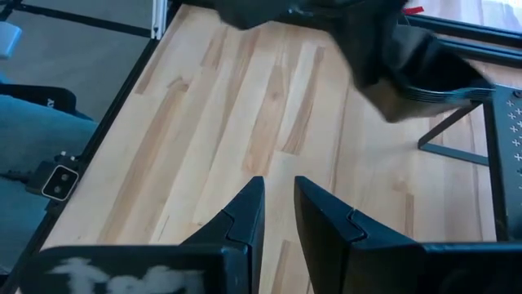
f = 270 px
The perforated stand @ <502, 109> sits 306 mm from the gripper's fingertips.
